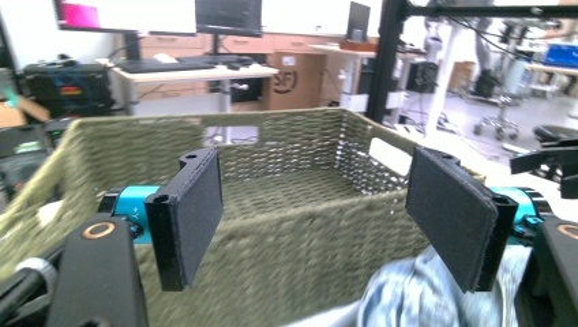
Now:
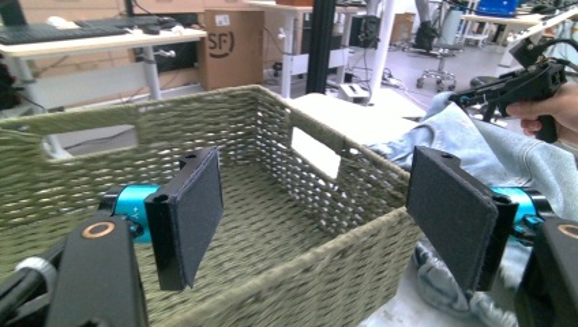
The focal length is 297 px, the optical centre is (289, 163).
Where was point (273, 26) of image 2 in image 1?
[333, 68]
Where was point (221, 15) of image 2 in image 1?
[288, 57]
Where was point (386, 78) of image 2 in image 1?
[441, 122]
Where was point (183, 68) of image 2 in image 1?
[248, 101]
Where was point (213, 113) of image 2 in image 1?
[310, 125]
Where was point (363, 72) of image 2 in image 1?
[417, 116]
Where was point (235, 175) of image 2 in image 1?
[317, 176]
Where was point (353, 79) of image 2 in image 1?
[407, 121]
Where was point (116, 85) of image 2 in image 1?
[196, 110]
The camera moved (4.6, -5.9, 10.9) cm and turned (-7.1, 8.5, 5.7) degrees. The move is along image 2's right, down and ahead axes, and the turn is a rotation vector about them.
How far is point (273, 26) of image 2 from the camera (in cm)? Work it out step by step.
Same point in image 1: (333, 68)
Lens distortion: small
With the camera's turn undone = (333, 68) rotated by (7.1, -8.5, -5.7) degrees = (278, 25)
Shift in x = 278 - 273 = 5 px, too small to triangulate
Depth ≈ 256.4 cm
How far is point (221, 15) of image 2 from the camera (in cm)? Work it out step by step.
Same point in image 1: (288, 57)
Lens distortion: small
With the camera's turn undone = (288, 57) rotated by (7.1, -8.5, -5.7) degrees = (229, 14)
Shift in x = 229 - 221 = 8 px, too small to triangulate
Depth ≈ 231.8 cm
